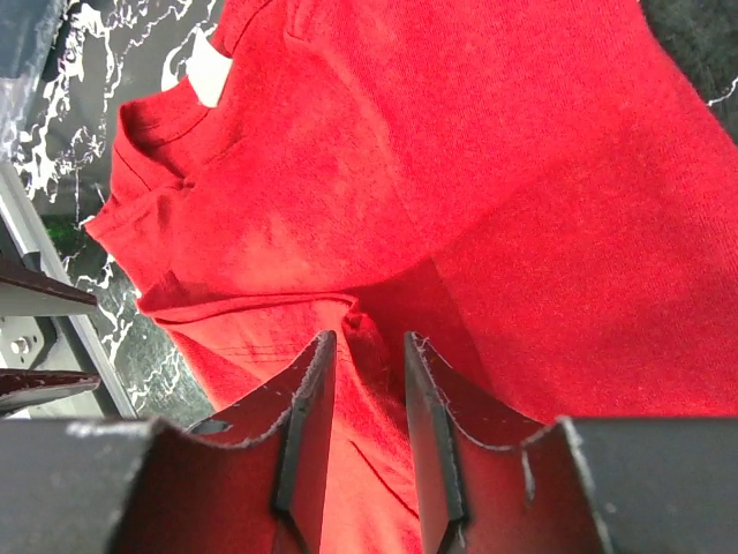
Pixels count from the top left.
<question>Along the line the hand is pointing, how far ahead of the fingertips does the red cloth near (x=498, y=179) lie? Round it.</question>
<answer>approx. 0.03 m</answer>
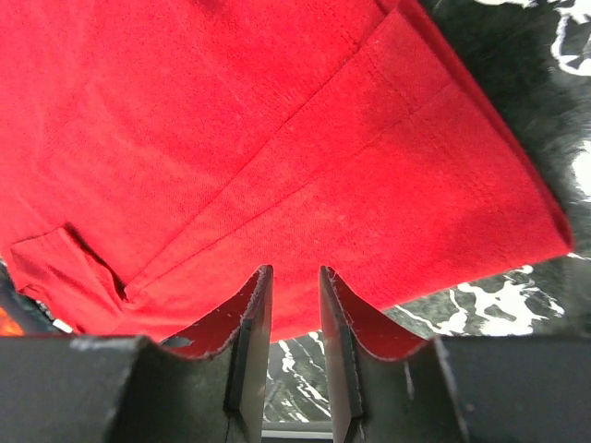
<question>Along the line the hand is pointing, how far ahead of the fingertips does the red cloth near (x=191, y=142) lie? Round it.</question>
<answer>approx. 0.11 m</answer>
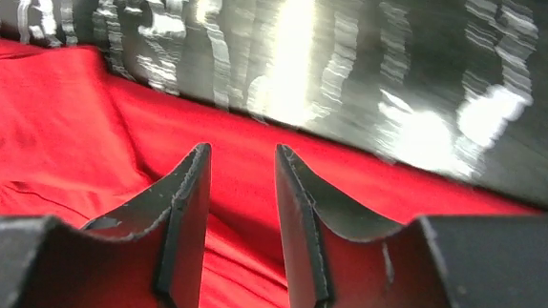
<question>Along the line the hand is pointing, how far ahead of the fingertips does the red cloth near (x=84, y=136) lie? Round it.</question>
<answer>approx. 0.08 m</answer>
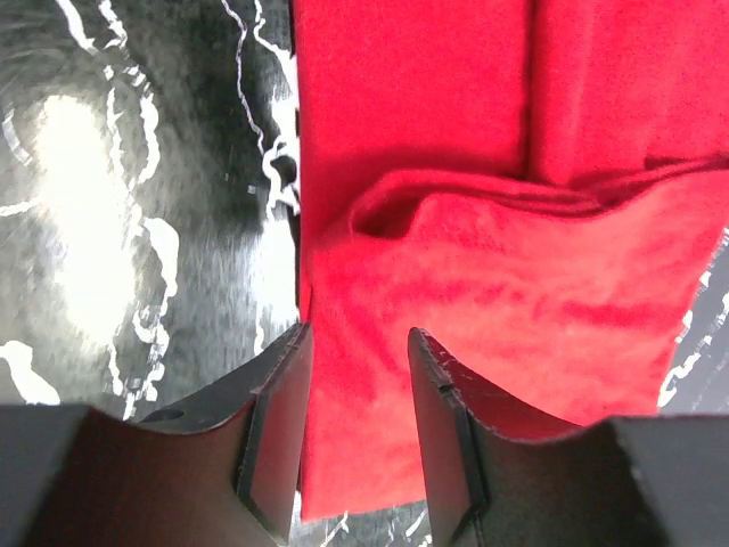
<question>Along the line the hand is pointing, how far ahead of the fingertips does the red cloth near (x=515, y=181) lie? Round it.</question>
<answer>approx. 0.06 m</answer>
